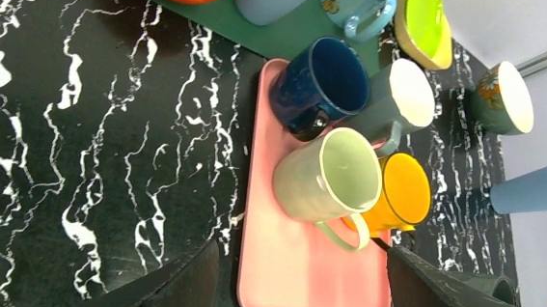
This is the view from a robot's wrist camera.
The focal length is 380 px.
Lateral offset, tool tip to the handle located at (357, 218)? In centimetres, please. 5 cm to the right
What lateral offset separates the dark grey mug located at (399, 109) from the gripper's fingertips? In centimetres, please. 10 cm to the right
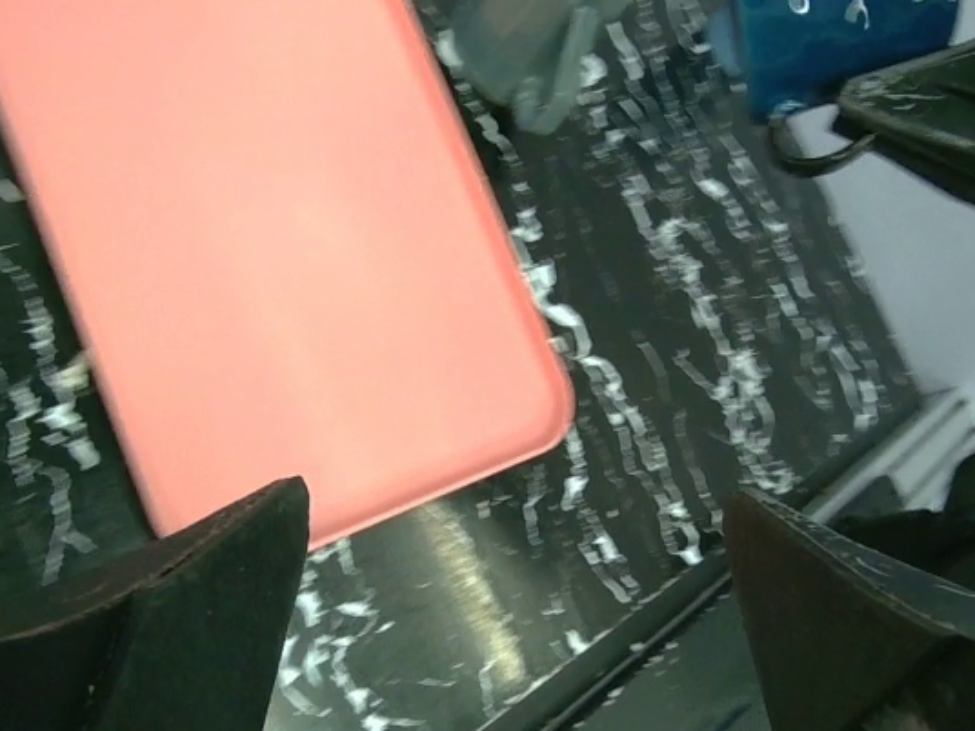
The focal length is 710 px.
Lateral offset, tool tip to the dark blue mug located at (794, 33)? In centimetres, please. 11 cm to the right
